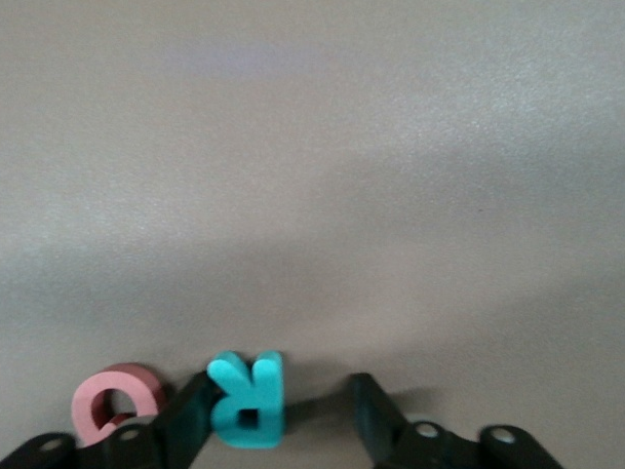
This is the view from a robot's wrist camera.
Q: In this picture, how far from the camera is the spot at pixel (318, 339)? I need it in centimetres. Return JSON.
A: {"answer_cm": 15}
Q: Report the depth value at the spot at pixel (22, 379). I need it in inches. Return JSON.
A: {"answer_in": 6}
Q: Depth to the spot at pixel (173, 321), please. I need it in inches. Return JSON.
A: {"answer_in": 6}
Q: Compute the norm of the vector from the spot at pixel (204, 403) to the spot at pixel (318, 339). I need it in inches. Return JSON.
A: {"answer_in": 2}
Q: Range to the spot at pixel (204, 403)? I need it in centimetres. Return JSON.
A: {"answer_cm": 14}
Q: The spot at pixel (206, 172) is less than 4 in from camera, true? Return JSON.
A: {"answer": false}
